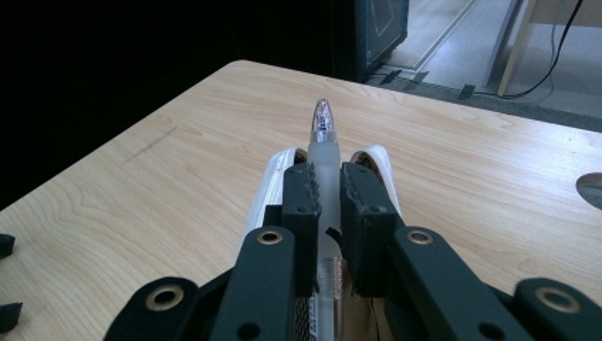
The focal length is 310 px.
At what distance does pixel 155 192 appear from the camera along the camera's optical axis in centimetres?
35.5

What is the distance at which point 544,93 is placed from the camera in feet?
4.450

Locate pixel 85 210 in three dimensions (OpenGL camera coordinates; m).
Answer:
(-0.246, -0.047, -0.352)

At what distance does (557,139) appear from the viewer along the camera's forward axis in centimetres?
31.5

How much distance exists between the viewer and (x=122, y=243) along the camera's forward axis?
1.011 feet

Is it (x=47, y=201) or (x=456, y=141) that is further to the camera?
(x=47, y=201)

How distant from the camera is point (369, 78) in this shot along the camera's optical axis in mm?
1688

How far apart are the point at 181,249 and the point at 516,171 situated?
329mm

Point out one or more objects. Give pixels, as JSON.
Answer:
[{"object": "slim translucent pen", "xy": [324, 152]}]

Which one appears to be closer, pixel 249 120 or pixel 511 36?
pixel 249 120

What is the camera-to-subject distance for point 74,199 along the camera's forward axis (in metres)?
0.369

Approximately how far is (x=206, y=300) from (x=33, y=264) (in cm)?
35.5

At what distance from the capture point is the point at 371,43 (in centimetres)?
158.3

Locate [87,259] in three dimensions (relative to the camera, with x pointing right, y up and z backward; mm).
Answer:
(-209, -88, -301)

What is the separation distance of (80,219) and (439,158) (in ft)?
1.308

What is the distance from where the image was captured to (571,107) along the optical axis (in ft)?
4.143

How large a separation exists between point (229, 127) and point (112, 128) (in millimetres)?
793

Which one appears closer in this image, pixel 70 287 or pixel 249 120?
pixel 70 287
